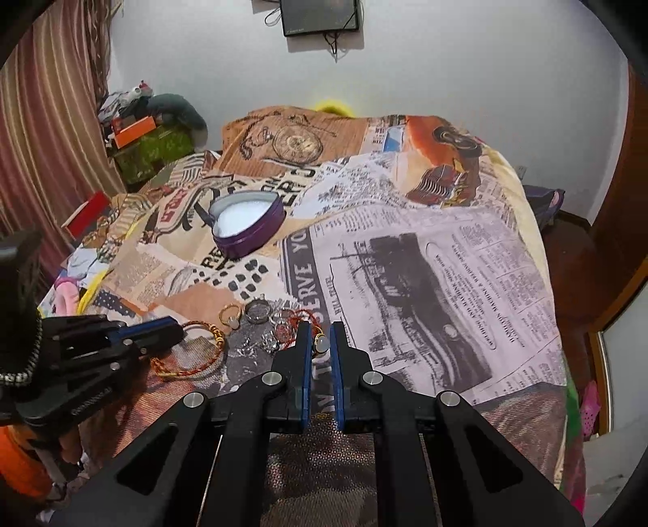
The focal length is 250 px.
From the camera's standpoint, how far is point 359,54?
0.940m

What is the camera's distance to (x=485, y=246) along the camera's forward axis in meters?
0.249

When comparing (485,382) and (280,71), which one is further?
(280,71)

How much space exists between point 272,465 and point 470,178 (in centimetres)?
56.6

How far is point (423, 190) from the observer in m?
0.376

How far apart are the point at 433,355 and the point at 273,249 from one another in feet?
0.554

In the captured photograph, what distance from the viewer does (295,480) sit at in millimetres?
86

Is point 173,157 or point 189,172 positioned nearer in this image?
point 189,172

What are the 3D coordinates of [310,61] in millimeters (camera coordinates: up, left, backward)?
(1134, 32, -1025)

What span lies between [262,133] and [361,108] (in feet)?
2.971

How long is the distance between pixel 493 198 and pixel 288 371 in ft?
1.550

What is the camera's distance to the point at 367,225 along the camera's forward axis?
0.838ft

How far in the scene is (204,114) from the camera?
137.3cm

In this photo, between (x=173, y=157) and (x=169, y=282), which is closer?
(x=169, y=282)

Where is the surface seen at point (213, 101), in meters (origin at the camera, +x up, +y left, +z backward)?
(1.112, 0.683, -1.290)

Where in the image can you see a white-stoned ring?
(321,344)

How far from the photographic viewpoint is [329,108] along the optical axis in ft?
4.020

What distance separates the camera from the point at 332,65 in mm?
1021
